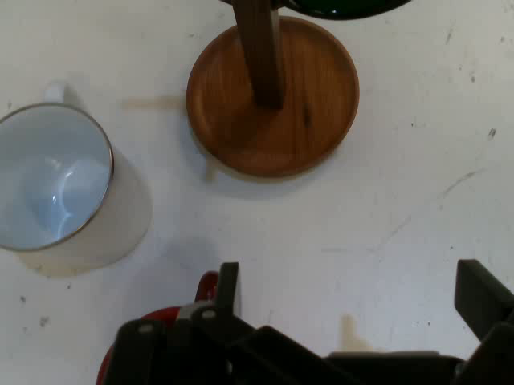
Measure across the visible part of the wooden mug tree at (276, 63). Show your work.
Physical size ≈ 14.0 cm
Opposite edges: (218, 37), (358, 101)
Apparent size = √((358 − 218)² + (101 − 37)²) = 154 px
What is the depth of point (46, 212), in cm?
40.7
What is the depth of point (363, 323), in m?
0.368
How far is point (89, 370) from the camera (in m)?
0.383
